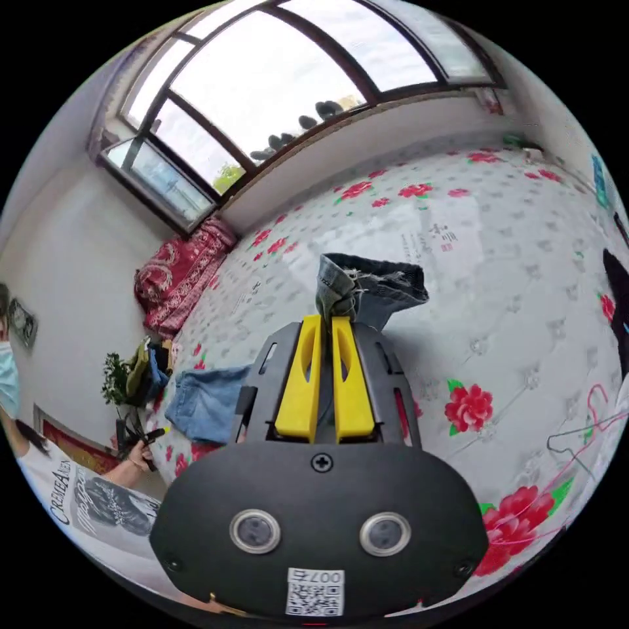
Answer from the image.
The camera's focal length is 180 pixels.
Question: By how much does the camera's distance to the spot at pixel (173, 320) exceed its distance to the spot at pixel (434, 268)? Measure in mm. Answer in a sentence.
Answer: Along the depth axis, the spot at pixel (173, 320) lies beyond the spot at pixel (434, 268) by 816 mm.

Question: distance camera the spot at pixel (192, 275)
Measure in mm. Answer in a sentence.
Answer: The distance between the lens and the spot at pixel (192, 275) is 1297 mm.

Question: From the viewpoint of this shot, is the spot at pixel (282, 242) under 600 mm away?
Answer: No.

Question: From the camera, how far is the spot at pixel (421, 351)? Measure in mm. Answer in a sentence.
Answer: By my estimate, the spot at pixel (421, 351) is 286 mm from the camera.

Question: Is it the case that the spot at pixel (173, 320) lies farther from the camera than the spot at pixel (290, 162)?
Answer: Yes.

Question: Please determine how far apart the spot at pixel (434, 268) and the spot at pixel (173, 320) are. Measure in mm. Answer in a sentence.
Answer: In the real scene, the spot at pixel (434, 268) and the spot at pixel (173, 320) are separated by 1593 mm, point to point.

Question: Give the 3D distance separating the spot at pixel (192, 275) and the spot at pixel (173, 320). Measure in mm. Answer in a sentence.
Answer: The spot at pixel (192, 275) and the spot at pixel (173, 320) are 402 mm apart.

